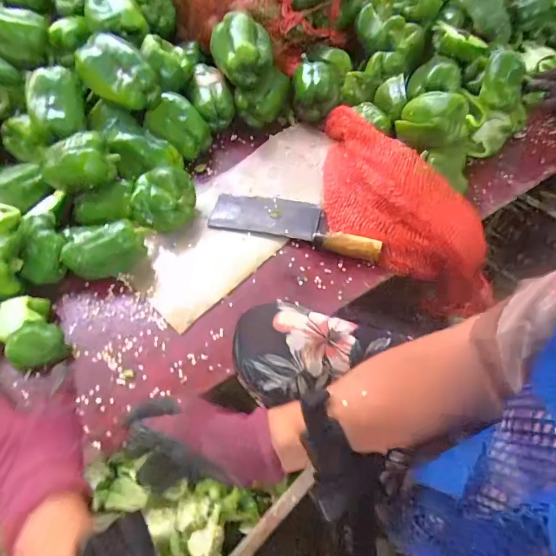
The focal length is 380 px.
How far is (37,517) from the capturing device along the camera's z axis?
0.26 metres

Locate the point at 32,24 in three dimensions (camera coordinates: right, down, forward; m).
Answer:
(-0.375, -0.386, 0.585)

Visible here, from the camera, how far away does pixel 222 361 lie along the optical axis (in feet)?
1.56

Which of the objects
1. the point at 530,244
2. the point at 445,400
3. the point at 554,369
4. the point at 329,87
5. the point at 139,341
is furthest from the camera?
the point at 530,244

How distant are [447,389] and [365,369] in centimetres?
6.8

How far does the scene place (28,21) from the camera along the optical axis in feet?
1.93

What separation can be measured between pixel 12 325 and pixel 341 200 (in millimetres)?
467

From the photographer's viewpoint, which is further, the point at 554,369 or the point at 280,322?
the point at 280,322

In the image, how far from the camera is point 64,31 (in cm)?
61.2

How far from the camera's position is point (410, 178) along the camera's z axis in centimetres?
54.7

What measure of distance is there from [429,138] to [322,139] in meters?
0.18

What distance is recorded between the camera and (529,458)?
0.22m

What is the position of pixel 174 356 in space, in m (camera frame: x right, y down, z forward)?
(-0.129, 0.097, 0.477)

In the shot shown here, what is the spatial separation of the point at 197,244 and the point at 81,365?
226mm

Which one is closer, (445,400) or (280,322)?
(445,400)

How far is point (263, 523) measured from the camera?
457 millimetres

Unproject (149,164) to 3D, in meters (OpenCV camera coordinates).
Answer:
(-0.198, -0.176, 0.594)

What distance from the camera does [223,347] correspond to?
0.48 m

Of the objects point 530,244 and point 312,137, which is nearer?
point 312,137

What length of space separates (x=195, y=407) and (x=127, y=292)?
0.772 ft

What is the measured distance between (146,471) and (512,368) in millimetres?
328

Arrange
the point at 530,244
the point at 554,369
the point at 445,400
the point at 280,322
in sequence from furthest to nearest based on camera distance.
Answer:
the point at 530,244, the point at 280,322, the point at 445,400, the point at 554,369

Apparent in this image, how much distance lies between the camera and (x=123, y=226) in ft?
1.62
